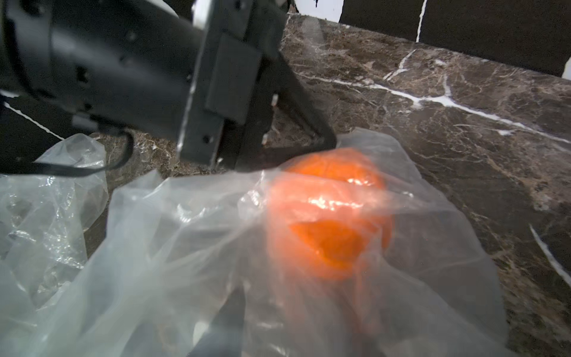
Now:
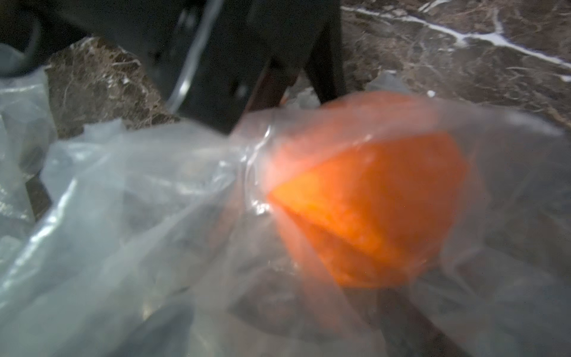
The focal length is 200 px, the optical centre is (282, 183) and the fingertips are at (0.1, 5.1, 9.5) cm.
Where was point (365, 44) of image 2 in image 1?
[339, 110]
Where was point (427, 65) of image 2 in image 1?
[388, 125]
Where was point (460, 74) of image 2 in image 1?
[415, 132]
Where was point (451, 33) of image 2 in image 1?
[409, 97]
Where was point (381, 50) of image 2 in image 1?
[352, 114]
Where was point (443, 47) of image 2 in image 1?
[402, 109]
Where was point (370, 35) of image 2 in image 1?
[343, 101]
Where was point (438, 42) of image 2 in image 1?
[398, 105]
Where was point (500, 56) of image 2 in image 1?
[448, 116]
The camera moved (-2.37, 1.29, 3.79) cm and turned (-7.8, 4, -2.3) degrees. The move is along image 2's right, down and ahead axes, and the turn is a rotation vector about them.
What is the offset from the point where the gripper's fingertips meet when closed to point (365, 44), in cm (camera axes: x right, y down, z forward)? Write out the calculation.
In image 1: (339, 110)
Lens distortion: small, but non-square pixels can throw off triangulation
Depth by eye: about 19.0 cm
Right of the camera: about 7.9 cm
Down from the camera: about -12.3 cm
From the fingertips = (right, down, depth) - fingertips = (7.9, -12.3, 19.0) - (0.1, 5.1, 9.5) = (7.8, -17.4, 9.5) cm
Would the fingertips close on that exact spot? no
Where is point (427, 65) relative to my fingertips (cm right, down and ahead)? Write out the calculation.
In image 1: (388, 125)
Lens distortion: small
Without the rotation = (388, 125) rotated by (7.8, -4, 2.3) degrees = (378, 101)
Parallax in x = 378 - 427 = -49 px
Pixels from centre = 378 - 282 = 96 px
Depth = (focal length * move right - pixels from centre * move ahead) / parallax = (200 * (-2.37) - 96 * 3.79) / (-49) = (-474 - 363.84) / (-49) = -837.84 / (-49) = 17.1 cm
Right of the camera: about 12.4 cm
Down from the camera: about -9.5 cm
From the fingertips = (right, down, depth) - fingertips = (12.4, -9.5, 17.1) - (0.1, 5.1, 9.5) = (12.3, -14.6, 7.6) cm
Would the fingertips close on that exact spot? no
